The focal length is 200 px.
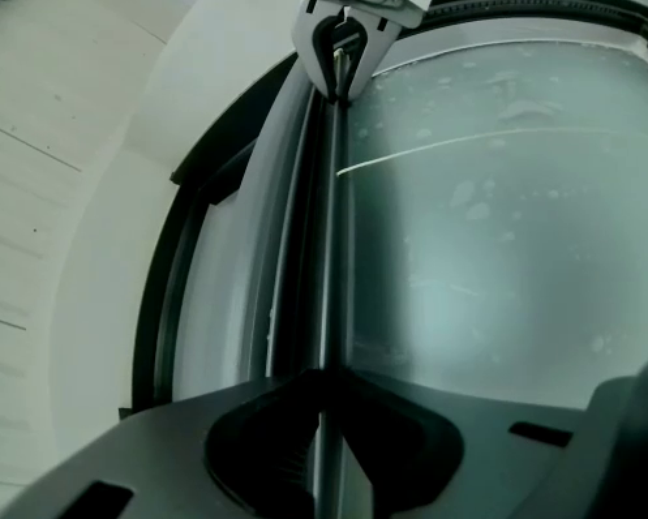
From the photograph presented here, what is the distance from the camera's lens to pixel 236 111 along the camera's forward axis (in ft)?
1.484

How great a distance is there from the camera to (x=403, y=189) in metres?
0.190

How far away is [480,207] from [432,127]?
0.127 metres

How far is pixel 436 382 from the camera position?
4.57 inches

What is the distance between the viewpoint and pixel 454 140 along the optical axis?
0.572 feet

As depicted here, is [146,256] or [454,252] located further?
[146,256]

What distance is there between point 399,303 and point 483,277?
0.228ft

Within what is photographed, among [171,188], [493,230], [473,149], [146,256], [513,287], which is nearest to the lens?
[513,287]

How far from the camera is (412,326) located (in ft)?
0.465

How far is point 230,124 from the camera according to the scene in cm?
48.8

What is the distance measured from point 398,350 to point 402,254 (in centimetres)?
8.2

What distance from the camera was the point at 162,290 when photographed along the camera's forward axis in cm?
56.6

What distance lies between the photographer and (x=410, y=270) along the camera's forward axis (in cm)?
15.9

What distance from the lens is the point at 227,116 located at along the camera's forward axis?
46.6 cm

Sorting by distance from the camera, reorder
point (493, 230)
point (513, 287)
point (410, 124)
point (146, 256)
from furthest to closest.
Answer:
point (146, 256), point (410, 124), point (493, 230), point (513, 287)

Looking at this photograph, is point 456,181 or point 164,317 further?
point 164,317

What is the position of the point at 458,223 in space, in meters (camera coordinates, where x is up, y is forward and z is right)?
(0.033, 0.148, 0.114)

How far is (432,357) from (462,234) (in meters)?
0.103

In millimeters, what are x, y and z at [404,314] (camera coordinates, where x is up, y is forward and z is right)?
(-45, 149, 66)

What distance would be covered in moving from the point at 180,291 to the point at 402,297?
72.2cm

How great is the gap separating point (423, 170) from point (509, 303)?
149 mm

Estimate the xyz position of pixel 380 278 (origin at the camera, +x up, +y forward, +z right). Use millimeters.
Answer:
(-17, 172, 51)
